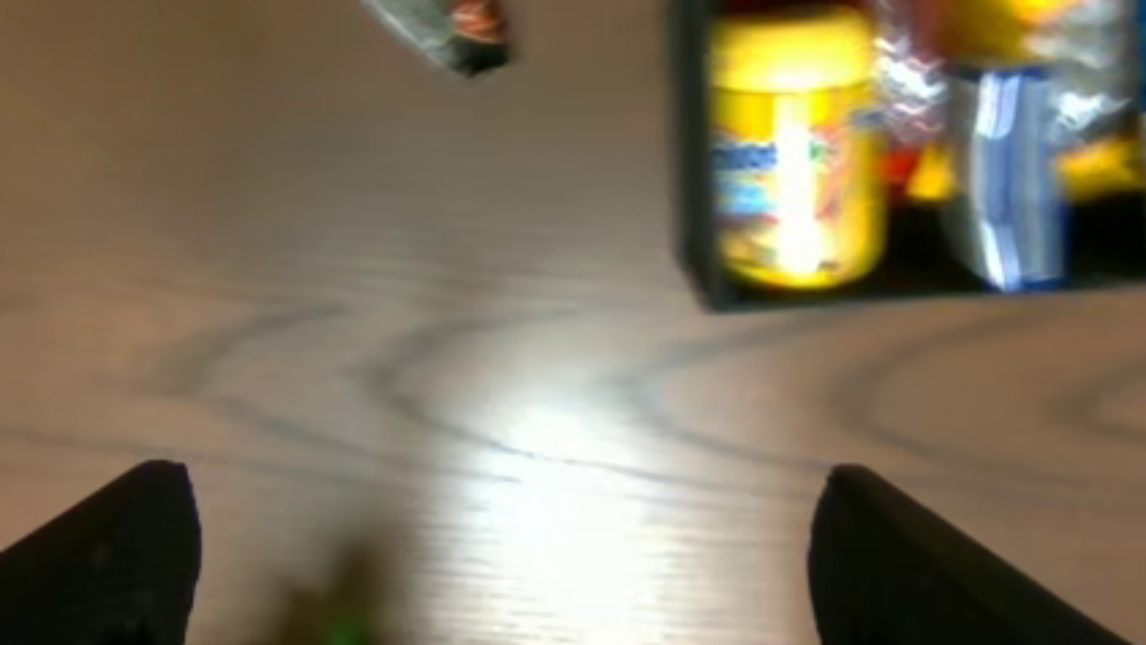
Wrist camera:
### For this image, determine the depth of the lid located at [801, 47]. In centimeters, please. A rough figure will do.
about 28 cm

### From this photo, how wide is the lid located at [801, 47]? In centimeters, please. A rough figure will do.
about 3 cm

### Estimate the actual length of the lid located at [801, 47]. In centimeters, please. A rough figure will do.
about 5 cm

